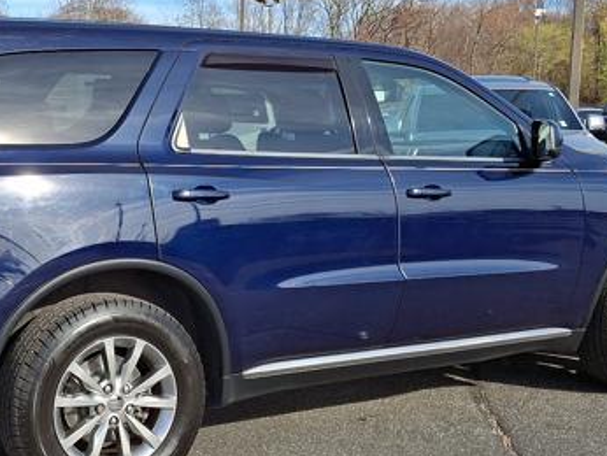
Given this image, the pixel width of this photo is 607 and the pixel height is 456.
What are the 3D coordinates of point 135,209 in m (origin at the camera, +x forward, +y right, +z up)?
(3.73, -0.62, 0.07)

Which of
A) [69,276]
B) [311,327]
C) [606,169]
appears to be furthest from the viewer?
[606,169]

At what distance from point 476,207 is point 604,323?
1141 mm

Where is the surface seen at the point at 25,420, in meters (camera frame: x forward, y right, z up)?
(3.58, -1.00, -0.69)

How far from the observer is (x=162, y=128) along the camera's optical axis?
393cm

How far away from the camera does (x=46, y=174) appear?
11.7ft

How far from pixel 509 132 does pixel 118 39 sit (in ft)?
6.60

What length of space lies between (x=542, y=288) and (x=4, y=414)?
265 centimetres

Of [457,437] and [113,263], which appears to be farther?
[457,437]

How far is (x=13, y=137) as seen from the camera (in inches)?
143

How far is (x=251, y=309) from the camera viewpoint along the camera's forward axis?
4065 millimetres

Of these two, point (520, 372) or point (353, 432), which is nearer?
point (353, 432)

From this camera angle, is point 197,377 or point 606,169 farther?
point 606,169

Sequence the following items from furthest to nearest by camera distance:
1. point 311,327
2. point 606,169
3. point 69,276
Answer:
1. point 606,169
2. point 311,327
3. point 69,276

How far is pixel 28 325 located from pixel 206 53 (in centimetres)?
134

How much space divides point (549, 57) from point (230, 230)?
59403 millimetres

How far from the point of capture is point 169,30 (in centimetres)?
414

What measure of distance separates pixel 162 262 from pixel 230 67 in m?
0.94

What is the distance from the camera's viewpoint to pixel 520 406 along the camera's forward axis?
5253 millimetres

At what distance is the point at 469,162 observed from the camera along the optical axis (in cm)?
480

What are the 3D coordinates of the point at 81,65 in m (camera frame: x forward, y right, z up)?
(3.88, -0.86, 0.63)

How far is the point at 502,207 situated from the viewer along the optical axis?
4808 millimetres

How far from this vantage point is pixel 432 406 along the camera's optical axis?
17.1 ft
